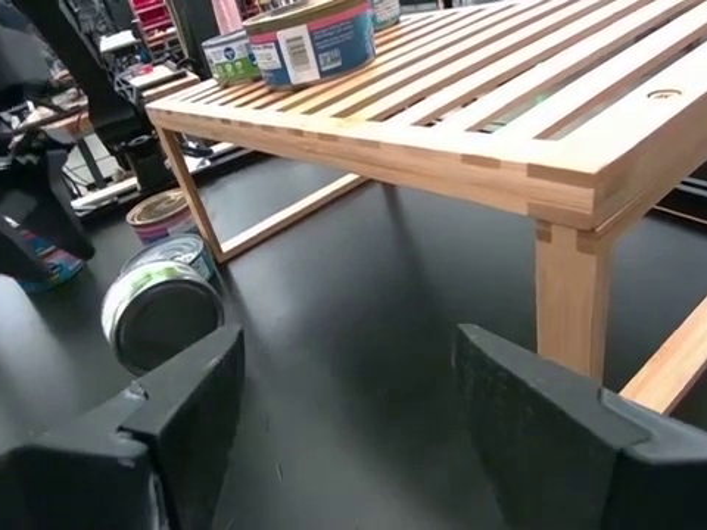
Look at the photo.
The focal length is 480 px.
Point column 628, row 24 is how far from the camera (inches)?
9.7 in
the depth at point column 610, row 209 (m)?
0.143 m
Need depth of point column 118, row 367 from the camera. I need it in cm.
38.2 cm
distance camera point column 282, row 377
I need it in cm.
33.7 cm
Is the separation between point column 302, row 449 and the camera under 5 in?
No
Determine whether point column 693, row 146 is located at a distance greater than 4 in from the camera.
Yes
